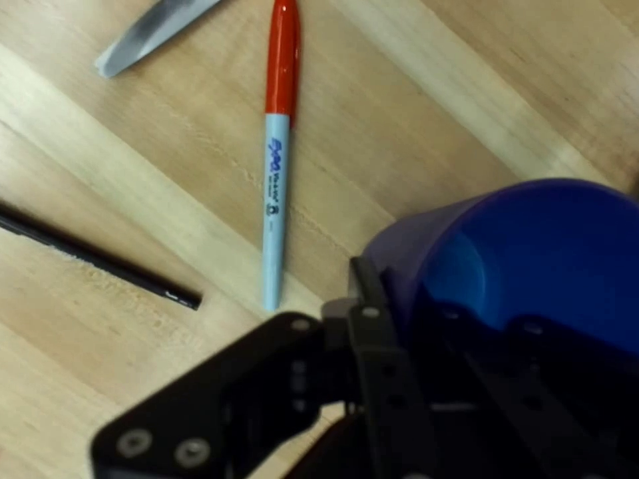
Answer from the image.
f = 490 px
The estimated depth of the point at 291,204 from the camera is 226 mm.
In this image, the depth of the red-capped marker at 275,199 is roughly 216 mm.
From the viewpoint of this photo, the point at 121,317 is 229 mm away.
The black pen at 36,231 lies at a distance from the red-capped marker at 275,199 of about 108 mm.
Measured in 3D, the distance from the point at 95,355 to the point at 134,305 is 32 mm.
